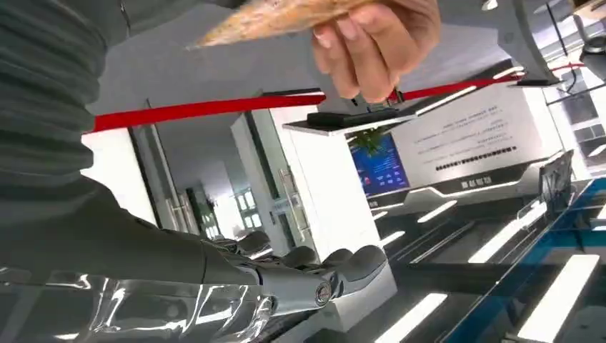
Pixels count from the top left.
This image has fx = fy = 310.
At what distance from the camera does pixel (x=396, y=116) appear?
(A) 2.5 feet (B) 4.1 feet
(B)
